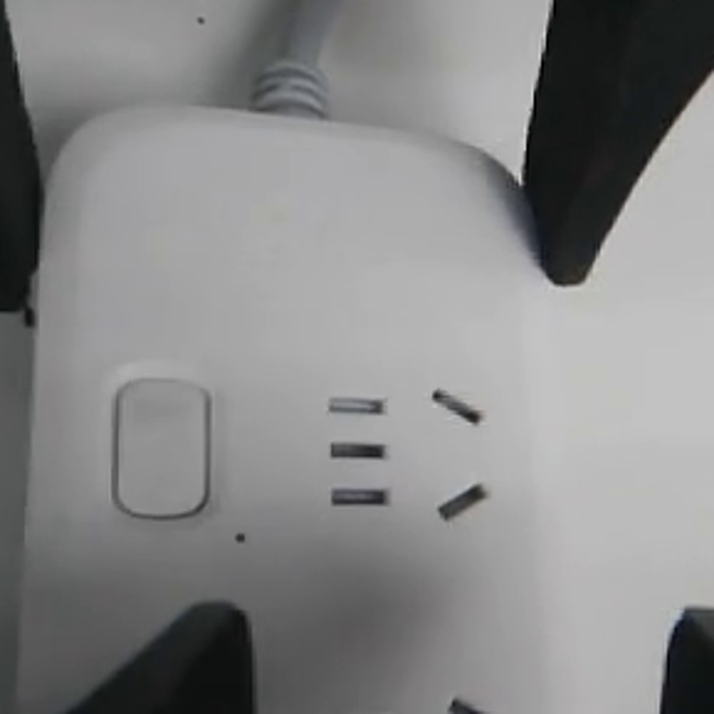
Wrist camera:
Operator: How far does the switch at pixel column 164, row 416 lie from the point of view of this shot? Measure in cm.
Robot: About 15.7 centimeters from the camera.
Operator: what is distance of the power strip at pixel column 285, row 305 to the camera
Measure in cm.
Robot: Looks like 16.7 centimeters.
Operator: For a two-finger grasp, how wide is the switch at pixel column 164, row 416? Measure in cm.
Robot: Best guess: 1.2 centimeters.
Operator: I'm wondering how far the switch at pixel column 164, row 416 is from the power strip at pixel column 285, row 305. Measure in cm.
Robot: Best guess: 2.3 centimeters.
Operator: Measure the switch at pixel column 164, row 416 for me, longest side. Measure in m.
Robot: Somewhere around 0.018 meters.
